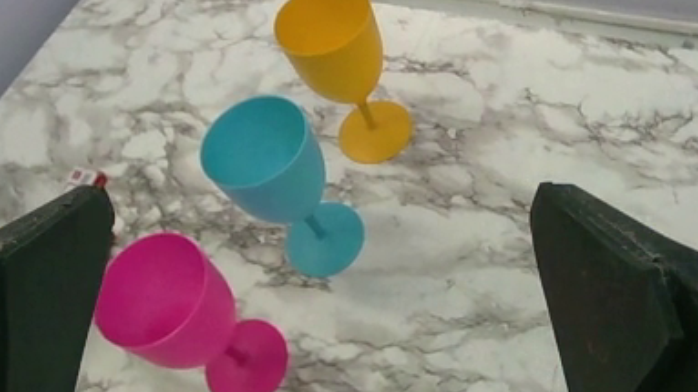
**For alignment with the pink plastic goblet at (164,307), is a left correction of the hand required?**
Yes.

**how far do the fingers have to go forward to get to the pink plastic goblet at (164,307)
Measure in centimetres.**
Approx. 14.5 centimeters.

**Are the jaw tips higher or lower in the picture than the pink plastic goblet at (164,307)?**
Higher.

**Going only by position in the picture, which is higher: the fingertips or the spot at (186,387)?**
The fingertips.

